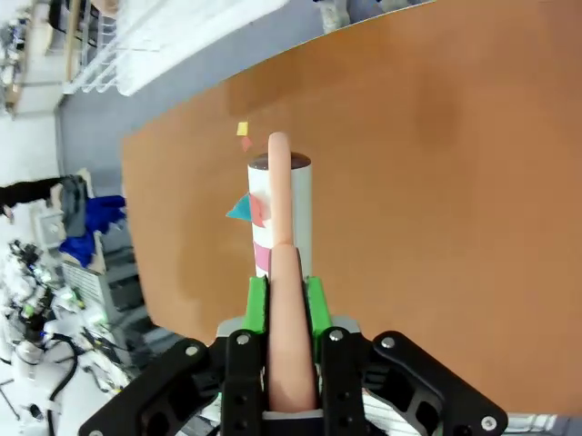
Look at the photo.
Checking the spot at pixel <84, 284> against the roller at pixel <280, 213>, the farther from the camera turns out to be the spot at pixel <84, 284>.
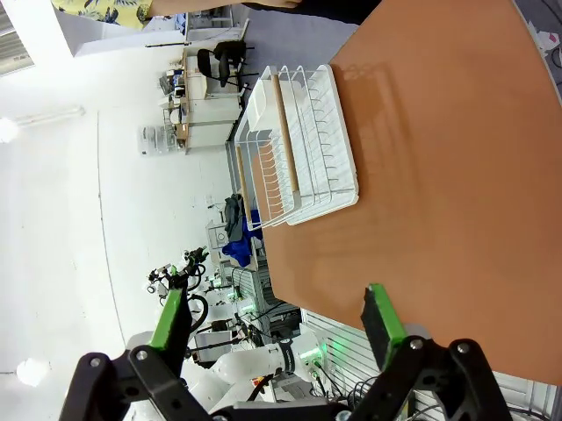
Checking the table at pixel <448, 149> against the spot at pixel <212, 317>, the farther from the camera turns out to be the spot at pixel <212, 317>.
